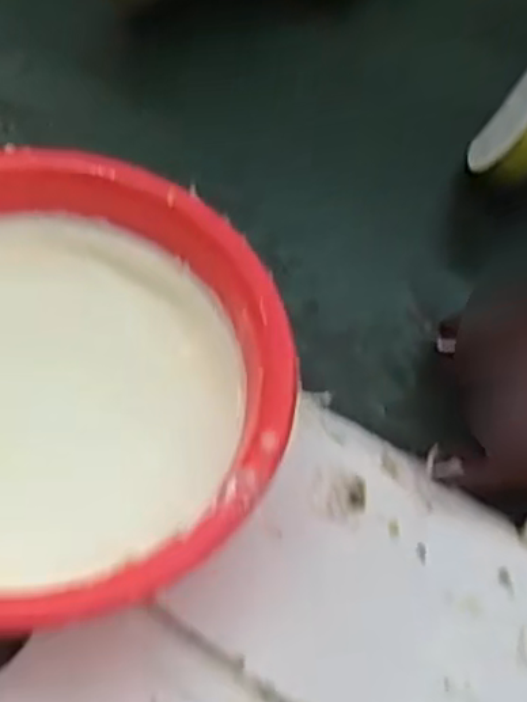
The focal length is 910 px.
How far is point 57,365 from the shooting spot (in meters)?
0.35

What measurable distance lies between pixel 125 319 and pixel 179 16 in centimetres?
34.6

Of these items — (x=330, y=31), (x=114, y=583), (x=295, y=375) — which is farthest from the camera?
(x=330, y=31)

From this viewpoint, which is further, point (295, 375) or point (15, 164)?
point (15, 164)

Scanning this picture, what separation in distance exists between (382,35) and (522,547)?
41.3cm

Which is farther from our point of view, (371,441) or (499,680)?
(371,441)

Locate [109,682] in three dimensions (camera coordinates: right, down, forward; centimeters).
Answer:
(-5.7, 12.2, 33.0)

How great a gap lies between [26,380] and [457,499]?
0.18 metres

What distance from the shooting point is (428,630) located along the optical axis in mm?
359

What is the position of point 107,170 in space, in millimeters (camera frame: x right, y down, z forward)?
(-64, -74, 372)

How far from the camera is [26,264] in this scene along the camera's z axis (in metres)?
0.37

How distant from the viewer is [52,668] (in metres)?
0.33

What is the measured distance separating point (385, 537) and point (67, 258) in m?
0.17

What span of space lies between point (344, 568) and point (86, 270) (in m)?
0.16

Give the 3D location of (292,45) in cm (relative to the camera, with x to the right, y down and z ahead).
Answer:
(2.0, -21.7, 65.6)

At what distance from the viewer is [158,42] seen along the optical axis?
0.64 m

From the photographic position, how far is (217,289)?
37.1 centimetres

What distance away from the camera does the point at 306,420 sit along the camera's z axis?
403 millimetres

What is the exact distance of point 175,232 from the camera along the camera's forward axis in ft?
1.23

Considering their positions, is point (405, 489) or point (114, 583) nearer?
point (114, 583)

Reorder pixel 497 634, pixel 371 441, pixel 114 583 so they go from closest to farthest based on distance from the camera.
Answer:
1. pixel 114 583
2. pixel 497 634
3. pixel 371 441

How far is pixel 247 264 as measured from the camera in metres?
0.36

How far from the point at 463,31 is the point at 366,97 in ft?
0.28
